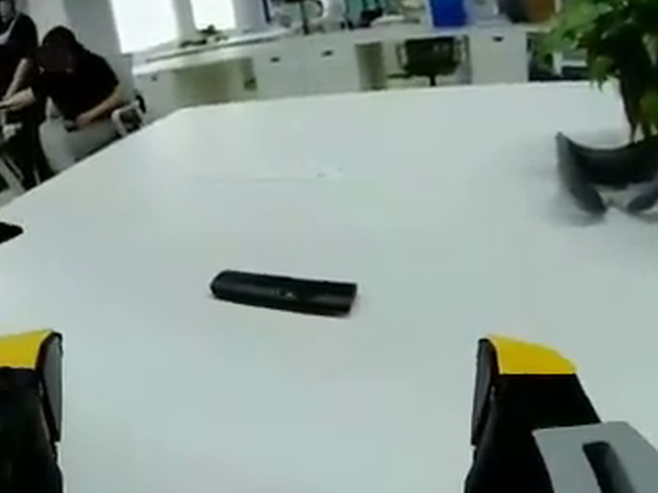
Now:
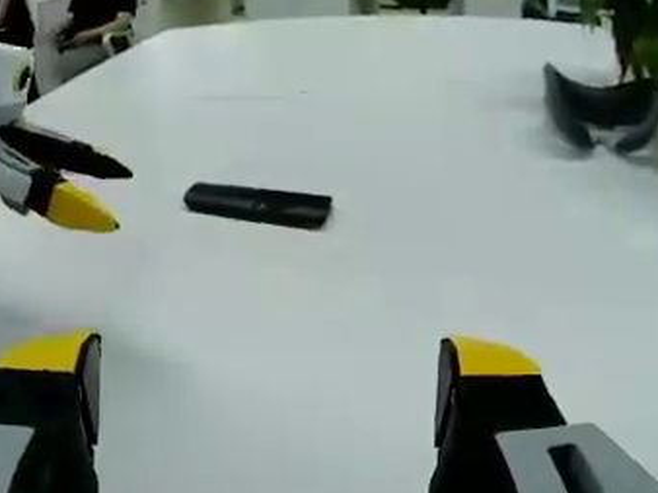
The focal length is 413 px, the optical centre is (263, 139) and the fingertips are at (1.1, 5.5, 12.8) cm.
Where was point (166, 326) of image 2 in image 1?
[193, 414]
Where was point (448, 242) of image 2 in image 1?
[470, 320]
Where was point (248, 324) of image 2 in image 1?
[277, 412]
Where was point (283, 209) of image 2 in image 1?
[309, 297]
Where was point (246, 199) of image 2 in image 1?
[272, 287]
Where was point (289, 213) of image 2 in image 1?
[315, 301]
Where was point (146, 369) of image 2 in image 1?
[173, 455]
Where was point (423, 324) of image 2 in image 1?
[448, 402]
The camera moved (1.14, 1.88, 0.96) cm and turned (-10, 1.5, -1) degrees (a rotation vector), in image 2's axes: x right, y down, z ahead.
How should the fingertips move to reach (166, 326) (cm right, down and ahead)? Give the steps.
Match in image 1: (193, 414)
Lens distortion: too large to triangulate
Depth ~ 28.6 cm
Right of the camera ~ -7.4 cm
Down from the camera ~ 14.3 cm
Offset = (right, down, depth) - fingertips = (-7.4, 14.3, 28.6) - (1.1, 5.5, 12.8) = (-8.5, 8.8, 15.8) cm
Between the fingers? no
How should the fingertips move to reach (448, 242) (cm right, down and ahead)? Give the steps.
Match in image 1: (470, 320)
Lens distortion: too large to triangulate
Depth ~ 31.5 cm
Right of the camera ~ 15.6 cm
Down from the camera ~ 8.7 cm
Offset = (right, down, depth) - fingertips = (15.6, 8.7, 31.5) - (1.1, 5.5, 12.8) = (14.5, 3.2, 18.7) cm
Between the fingers? no
